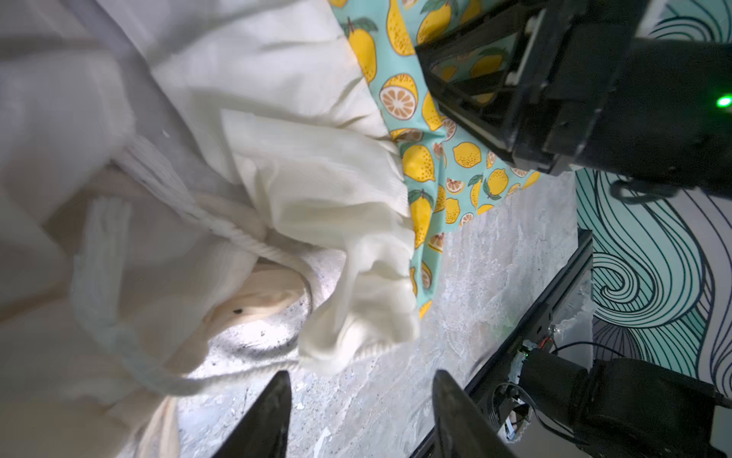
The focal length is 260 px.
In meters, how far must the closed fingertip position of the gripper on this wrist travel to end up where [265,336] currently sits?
0.079

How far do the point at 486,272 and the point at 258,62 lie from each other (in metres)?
0.270

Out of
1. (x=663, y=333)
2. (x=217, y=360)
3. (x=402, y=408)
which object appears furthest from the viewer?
(x=663, y=333)

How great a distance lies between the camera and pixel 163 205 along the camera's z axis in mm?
112

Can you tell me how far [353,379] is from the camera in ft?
0.610

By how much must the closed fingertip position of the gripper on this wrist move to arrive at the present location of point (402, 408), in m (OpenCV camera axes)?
(0.034, 0.089, 0.122)

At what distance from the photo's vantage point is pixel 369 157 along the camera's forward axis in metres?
0.126

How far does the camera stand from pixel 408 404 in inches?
8.68

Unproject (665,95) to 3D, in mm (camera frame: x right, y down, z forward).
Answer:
(128, -54, 108)

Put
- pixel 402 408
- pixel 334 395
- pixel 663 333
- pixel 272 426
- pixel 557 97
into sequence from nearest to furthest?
pixel 272 426 < pixel 557 97 < pixel 334 395 < pixel 402 408 < pixel 663 333

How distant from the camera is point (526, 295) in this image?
13.32 inches

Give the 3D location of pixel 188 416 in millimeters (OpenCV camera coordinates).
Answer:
(-89, 89, 131)

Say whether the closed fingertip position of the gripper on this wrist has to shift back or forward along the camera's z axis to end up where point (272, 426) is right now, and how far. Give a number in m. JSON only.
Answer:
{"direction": "back", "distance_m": 0.023}

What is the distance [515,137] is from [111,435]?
197 mm

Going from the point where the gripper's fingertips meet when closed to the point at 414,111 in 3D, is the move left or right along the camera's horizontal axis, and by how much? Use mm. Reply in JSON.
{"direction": "right", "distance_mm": 28}

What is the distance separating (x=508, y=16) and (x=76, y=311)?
0.712 feet

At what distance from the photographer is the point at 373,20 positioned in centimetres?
12.1

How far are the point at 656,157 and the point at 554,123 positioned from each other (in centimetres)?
4.9

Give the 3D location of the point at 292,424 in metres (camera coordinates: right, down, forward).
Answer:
(-0.044, 0.114, 0.161)

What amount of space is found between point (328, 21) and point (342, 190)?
71mm

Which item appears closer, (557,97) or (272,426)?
(272,426)

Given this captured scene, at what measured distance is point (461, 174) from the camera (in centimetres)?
18.0

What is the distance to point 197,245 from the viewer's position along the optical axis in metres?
0.120

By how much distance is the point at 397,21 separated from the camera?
123 mm

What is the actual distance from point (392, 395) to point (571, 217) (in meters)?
0.398

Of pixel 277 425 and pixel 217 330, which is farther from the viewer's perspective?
pixel 217 330

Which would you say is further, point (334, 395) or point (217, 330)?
point (334, 395)
